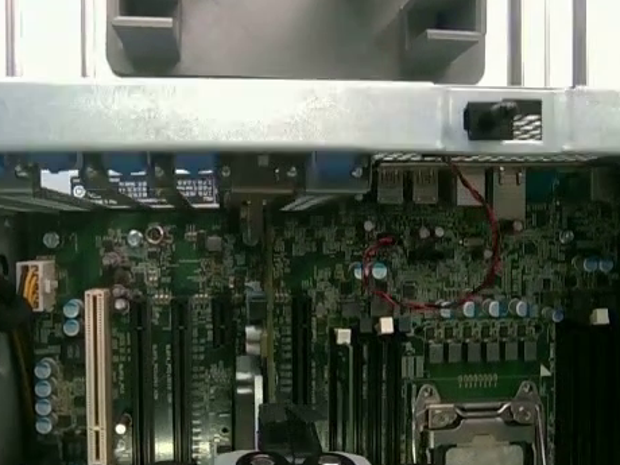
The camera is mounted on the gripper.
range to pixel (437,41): 0.266m
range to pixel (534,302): 0.295m
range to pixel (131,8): 0.264m
